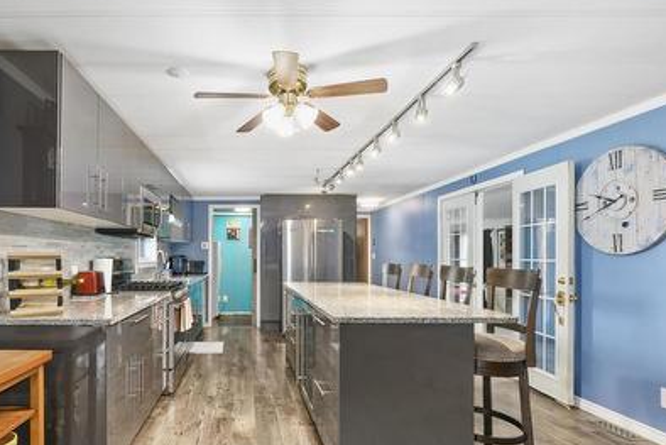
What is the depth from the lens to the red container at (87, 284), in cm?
313.9
